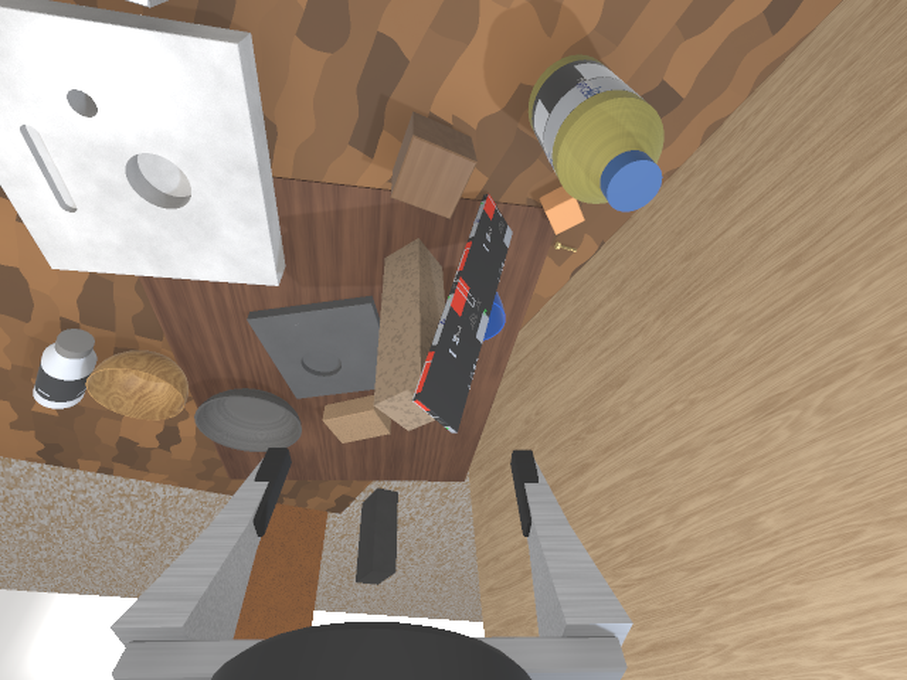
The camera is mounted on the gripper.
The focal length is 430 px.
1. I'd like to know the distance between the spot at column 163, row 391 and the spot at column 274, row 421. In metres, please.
0.137
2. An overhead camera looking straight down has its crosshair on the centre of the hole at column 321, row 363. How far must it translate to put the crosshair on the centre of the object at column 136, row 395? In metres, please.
0.195
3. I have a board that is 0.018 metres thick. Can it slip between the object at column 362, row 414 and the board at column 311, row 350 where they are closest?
Yes
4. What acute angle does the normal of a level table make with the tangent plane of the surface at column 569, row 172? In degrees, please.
35
